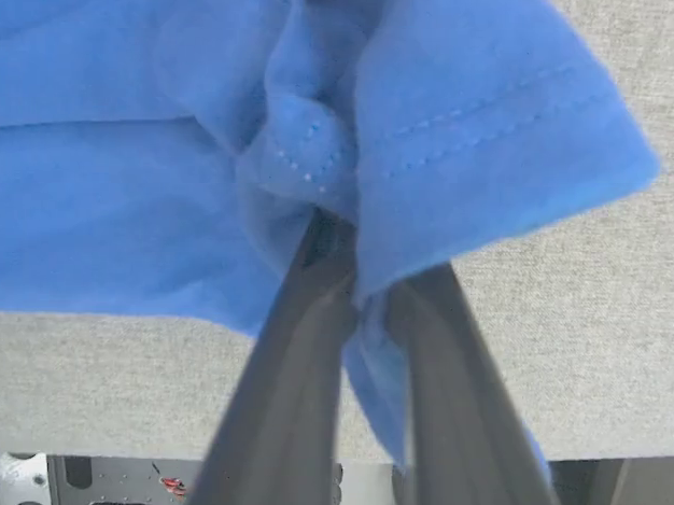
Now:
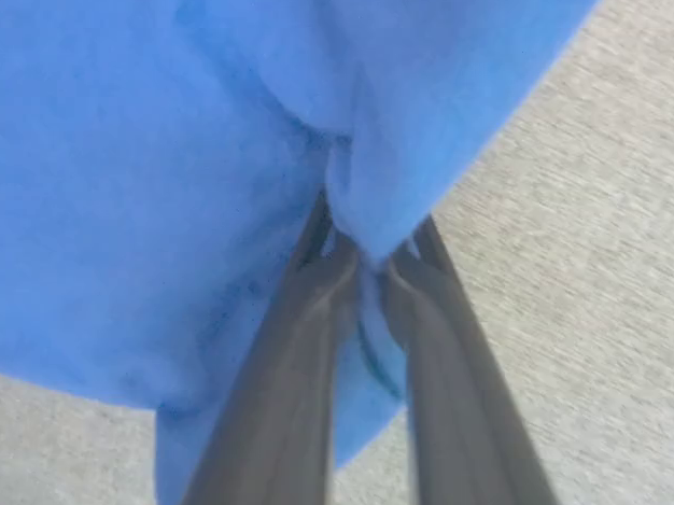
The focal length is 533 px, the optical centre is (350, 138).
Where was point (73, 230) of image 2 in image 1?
out of view
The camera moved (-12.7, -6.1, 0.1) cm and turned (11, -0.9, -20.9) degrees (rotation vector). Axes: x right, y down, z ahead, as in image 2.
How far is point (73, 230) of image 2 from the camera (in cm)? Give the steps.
Match in image 1: out of view, so can't triangulate
Estimated depth ≈ 13.4 cm
